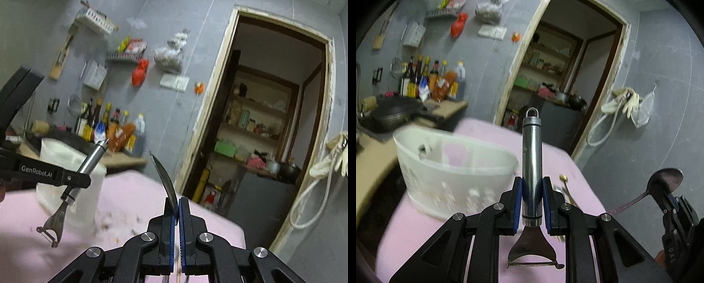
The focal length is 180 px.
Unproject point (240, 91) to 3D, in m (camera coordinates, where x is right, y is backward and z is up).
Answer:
(0.870, -2.129, 0.664)

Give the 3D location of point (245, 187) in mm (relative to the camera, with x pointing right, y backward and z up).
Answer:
(524, -1186, -328)

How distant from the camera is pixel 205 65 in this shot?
98.1 cm

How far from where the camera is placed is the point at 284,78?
185.0 cm

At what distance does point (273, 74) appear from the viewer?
6.259ft

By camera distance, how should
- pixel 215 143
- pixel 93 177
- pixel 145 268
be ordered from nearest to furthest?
pixel 145 268 < pixel 93 177 < pixel 215 143

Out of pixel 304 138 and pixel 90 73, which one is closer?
pixel 90 73

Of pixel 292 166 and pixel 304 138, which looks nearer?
pixel 292 166

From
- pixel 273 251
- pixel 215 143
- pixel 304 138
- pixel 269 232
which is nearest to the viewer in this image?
pixel 273 251

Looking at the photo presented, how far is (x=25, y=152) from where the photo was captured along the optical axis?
474mm

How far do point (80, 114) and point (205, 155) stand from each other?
1.27m

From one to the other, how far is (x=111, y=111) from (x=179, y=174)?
63.8 centimetres

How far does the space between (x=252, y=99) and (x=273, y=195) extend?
138.1 cm

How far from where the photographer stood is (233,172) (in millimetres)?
2118

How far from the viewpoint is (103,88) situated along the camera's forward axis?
119.6cm

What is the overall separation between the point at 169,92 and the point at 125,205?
0.78 metres

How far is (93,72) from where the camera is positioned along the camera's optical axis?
0.99 meters

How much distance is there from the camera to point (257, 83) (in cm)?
209.1

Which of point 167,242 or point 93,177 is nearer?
point 167,242

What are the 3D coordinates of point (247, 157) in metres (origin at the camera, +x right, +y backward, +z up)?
(0.892, -2.002, -0.183)

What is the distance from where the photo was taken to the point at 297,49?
4.274 feet

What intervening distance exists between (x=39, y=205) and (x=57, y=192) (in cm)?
8.4

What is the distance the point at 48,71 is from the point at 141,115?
2.097 feet
